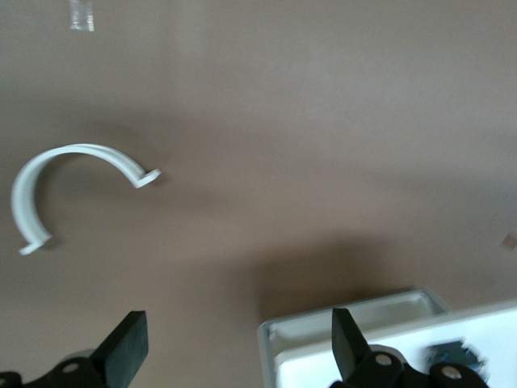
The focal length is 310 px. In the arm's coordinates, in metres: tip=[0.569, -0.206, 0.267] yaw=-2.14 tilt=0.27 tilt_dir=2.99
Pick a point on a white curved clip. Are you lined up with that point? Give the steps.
White curved clip: pixel (27, 221)
Going straight down, the gripper lands at: (229, 178)
Offset right in the picture: about -0.253 m
Offset up in the picture: about -0.037 m
Picture right, in the arm's axes = (cos(yaw), sin(yaw)) = (cos(-2.14), sin(-2.14)) = (-0.539, -0.842)
Picture up, in the arm's axes = (-sin(yaw), cos(yaw)) = (0.842, -0.539)
Move = offset right * picture right + offset up * picture up = -0.253 * (-0.539, -0.842) + (-0.037) * (0.842, -0.539) = (0.105, 0.233) m
Target = tip + move = (0.569, -0.206) + (0.105, 0.233) = (0.674, 0.027) m
Length of the move = sqrt(0.105^2 + 0.233^2) = 0.256 m
Lined up (within 0.02 m)? 0.256 >= 0.02, so no
